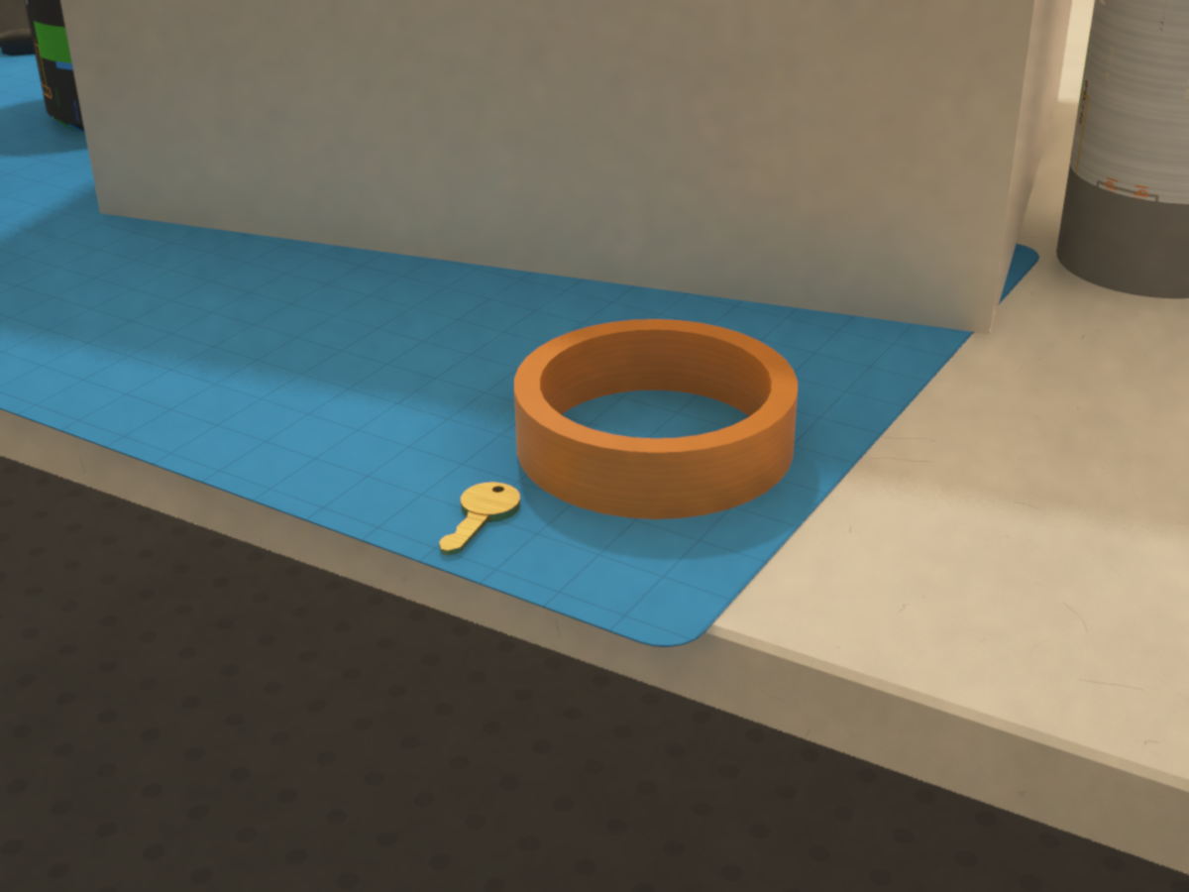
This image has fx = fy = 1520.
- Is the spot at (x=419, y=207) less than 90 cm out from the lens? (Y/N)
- Y.
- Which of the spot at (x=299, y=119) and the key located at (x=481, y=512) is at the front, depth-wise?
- The key located at (x=481, y=512).
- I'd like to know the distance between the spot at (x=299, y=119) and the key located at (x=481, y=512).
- Approximately 24.6 cm.
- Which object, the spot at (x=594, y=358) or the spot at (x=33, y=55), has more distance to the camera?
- The spot at (x=33, y=55).
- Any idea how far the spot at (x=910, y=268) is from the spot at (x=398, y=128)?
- Approximately 21.4 cm.
